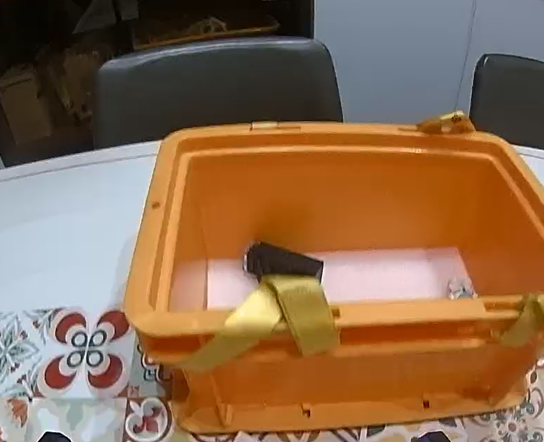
1. So how far away from us is the spot at pixel (217,270) in this picture? I need it in inches.
Approximately 15.7 inches.
2. Find the distance between the spot at pixel (375,222) and the spot at pixel (217,270). I need it in inches.
Around 6.1 inches, point to point.
3. What's the camera's distance to the spot at pixel (212,73)? I need it in inches.
Its depth is about 24.5 inches.
4. So how far away from us is the spot at pixel (510,331) in this picture? I need it in inches.
Roughly 7.9 inches from the viewpoint.
5. is the camera less than 8 inches away from the spot at pixel (375,222)
no
